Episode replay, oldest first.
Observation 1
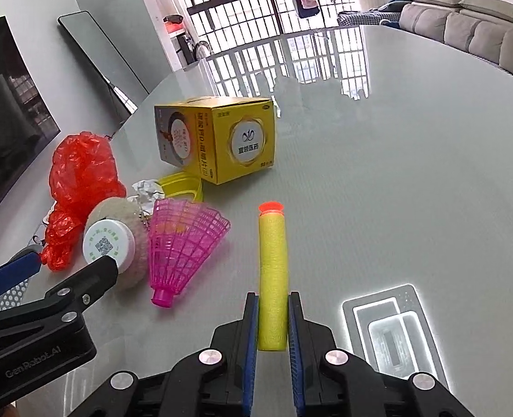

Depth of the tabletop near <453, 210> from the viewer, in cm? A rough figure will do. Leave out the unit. 17
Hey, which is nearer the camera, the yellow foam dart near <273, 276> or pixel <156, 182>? yellow foam dart near <273, 276>
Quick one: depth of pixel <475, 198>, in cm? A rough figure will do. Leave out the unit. 17
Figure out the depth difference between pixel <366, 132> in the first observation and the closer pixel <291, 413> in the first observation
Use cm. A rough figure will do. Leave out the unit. 17
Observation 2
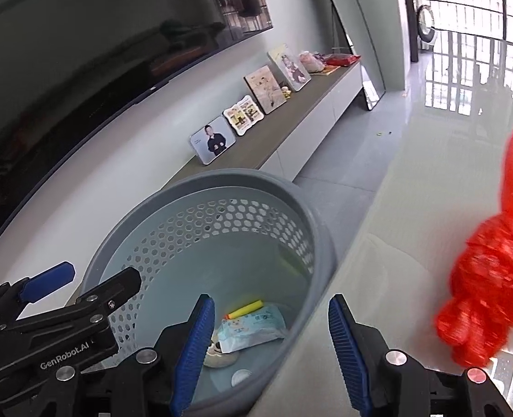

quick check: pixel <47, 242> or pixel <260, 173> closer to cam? pixel <260, 173>
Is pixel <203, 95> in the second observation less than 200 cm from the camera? Yep
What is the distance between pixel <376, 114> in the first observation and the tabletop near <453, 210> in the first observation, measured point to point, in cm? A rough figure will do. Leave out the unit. 17
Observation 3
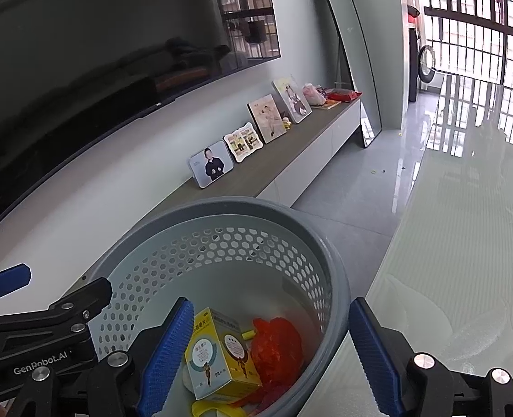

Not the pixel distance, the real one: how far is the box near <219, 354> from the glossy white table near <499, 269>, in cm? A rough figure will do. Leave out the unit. 30
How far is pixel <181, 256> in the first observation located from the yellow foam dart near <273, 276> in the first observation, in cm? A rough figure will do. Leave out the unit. 8
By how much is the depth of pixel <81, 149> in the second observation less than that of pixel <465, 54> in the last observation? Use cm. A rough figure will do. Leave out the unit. 176
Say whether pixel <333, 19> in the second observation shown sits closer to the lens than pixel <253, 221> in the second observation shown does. Nope
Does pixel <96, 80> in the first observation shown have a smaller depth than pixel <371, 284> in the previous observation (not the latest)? Nope
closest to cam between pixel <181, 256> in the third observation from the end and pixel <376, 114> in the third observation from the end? pixel <181, 256> in the third observation from the end
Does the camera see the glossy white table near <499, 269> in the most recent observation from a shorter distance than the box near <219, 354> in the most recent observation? Yep
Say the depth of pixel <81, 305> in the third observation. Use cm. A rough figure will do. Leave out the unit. 12
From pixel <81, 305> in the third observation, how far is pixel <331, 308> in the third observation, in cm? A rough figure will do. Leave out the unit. 15
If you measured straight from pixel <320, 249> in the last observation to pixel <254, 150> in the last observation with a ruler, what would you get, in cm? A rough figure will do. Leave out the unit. 95
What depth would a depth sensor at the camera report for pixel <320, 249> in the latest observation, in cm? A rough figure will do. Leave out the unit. 22
